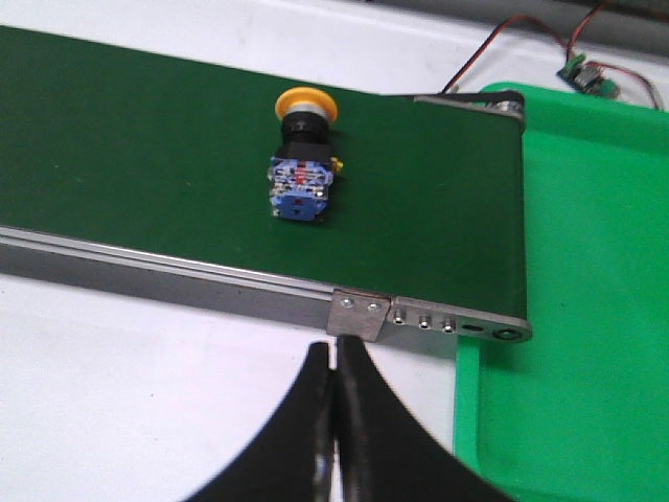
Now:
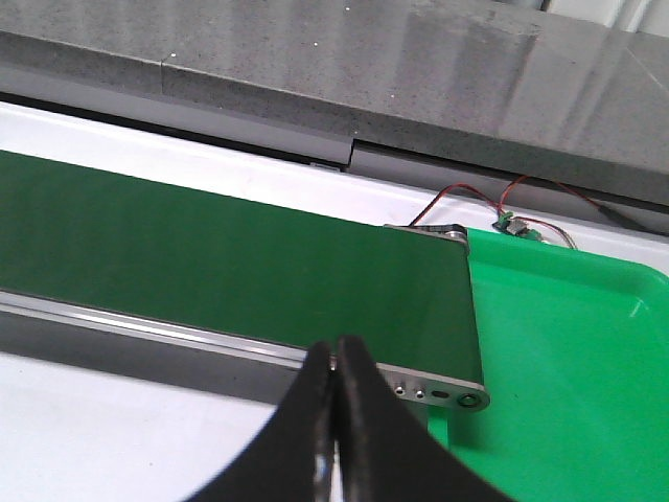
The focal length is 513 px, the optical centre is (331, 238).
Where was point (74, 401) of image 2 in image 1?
[63, 325]
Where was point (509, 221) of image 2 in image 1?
[580, 68]
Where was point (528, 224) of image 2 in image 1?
[603, 71]
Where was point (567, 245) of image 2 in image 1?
[650, 102]
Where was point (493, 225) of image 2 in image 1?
[559, 73]
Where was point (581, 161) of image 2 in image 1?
out of view
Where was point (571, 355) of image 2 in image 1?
[635, 249]
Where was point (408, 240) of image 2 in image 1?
[448, 118]
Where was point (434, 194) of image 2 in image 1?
[487, 30]
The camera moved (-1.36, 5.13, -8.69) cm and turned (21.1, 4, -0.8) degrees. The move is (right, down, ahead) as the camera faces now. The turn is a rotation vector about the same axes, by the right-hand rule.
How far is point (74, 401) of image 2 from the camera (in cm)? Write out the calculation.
In image 1: (63, 325)
Lens distortion: small
With the camera's turn undone = (63, 325) rotated by (-21.1, -4, 0.8) degrees = (-33, 547)
Shift in y = 547 - 401 = 146 px
Pixels from centre = 547 - 238 = 309 px
Depth = (focal length * move down - pixels from centre * move ahead) / shift = (513 * 5.13 - 309 * (-8.69)) / 146 = (2631.69 - (-2685.21)) / 146 = 5316.9 / 146 = 36.4 cm
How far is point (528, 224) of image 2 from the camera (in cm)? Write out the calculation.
In image 1: (603, 71)
Lens distortion: small
With the camera's turn undone = (603, 71) rotated by (-21.1, -4, 0.8) degrees = (548, 271)
Shift in y = 271 - 224 = 47 px
Pixels from centre = 271 - 238 = 33 px
Depth = (focal length * move down - pixels from centre * move ahead) / shift = (513 * 5.13 - 33 * (-8.69)) / 47 = (2631.69 - (-286.77)) / 47 = 2918.46 / 47 = 62.1 cm
